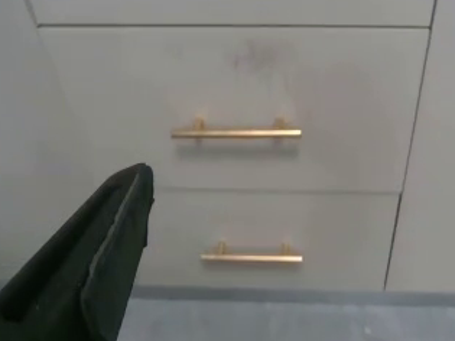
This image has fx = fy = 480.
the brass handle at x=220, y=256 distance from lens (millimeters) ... 656
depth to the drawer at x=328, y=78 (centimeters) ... 47.9
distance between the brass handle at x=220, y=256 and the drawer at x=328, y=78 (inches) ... 11.9
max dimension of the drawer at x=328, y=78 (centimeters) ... 37.3
